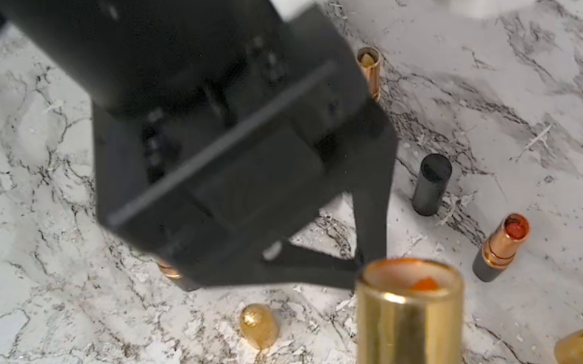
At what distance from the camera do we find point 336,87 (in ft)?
0.369

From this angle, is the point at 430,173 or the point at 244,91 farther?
the point at 430,173

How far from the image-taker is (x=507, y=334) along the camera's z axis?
28.5 cm

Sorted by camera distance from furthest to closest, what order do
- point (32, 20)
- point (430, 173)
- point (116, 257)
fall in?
point (116, 257) > point (430, 173) > point (32, 20)

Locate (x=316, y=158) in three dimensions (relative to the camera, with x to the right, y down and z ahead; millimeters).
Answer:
(7, -5, 118)

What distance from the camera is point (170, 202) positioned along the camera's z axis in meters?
0.112

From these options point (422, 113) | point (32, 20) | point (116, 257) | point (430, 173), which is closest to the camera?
point (32, 20)

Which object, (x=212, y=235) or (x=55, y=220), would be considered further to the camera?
(x=55, y=220)

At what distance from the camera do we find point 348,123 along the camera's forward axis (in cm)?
12.0

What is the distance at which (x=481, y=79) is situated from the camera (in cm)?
37.1

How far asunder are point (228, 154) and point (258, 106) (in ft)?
0.037

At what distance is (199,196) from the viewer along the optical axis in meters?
0.113

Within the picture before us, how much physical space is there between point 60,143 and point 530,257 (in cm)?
32.6

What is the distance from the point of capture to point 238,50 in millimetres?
115

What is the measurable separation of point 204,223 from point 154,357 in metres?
0.214

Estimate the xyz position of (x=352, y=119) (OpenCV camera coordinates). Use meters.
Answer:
(0.016, -0.014, 0.120)

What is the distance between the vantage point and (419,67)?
1.250 feet

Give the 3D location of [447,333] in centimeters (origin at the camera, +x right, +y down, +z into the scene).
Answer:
(2.3, 2.1, 6.8)

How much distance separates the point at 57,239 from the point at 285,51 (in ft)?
0.904

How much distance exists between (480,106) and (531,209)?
0.086 metres

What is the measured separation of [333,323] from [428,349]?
0.787ft

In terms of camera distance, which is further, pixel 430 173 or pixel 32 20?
pixel 430 173

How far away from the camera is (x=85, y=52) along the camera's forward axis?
0.108 m
